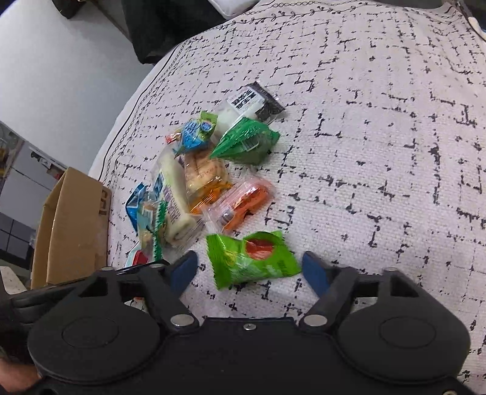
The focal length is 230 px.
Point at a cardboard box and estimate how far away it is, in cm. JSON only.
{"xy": [71, 242], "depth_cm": 23.6}
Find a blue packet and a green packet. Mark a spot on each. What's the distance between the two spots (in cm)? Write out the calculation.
Blue packet: at (130, 204), depth ≈ 25.2 cm
Green packet: at (262, 255), depth ≈ 14.6 cm
Offset across the image ≈ 15.7 cm
Depth offset = 25.2 − 14.6 = 10.6 cm
Straight-line distance = √(offset across the image² + depth offset²) = √(15.7² + 10.6²) = 18.9 cm
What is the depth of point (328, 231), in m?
0.15
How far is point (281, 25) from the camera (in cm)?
29.8
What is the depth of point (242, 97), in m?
0.22
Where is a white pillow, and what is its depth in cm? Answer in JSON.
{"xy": [230, 8], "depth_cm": 36.3}
